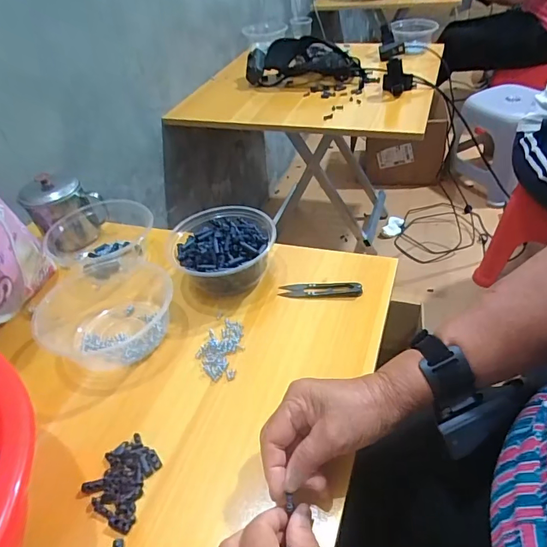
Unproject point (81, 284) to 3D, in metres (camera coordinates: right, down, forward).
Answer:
(-0.246, 0.016, 0.578)

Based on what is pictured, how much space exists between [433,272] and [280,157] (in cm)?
64.5

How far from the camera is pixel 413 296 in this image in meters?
1.133

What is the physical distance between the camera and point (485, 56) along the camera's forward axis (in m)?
1.313

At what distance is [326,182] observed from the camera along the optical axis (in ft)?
3.817

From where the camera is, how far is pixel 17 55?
0.647 m

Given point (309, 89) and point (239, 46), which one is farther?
point (239, 46)

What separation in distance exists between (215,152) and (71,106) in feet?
1.480

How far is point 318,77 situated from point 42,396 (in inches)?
34.02

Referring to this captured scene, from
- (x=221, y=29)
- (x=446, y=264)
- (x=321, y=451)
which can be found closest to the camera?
(x=321, y=451)

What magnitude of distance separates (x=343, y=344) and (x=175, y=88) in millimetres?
759

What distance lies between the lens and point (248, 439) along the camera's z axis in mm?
391

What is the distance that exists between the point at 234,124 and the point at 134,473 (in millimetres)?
708

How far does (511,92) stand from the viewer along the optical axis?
3.993 ft

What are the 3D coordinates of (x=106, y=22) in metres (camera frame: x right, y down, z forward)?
(-0.297, -0.454, 0.820)

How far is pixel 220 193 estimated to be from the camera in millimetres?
1203

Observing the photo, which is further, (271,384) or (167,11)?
(167,11)

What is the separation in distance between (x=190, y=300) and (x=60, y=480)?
22.6 centimetres

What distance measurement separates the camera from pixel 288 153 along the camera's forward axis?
1.465m

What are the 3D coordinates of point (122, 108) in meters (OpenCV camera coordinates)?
(-0.291, -0.324, 0.882)

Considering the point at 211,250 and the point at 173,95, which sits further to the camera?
the point at 173,95

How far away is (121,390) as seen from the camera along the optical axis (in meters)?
0.452

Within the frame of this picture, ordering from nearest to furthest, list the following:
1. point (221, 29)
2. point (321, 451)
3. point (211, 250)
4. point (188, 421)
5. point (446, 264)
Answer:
point (321, 451)
point (188, 421)
point (211, 250)
point (221, 29)
point (446, 264)
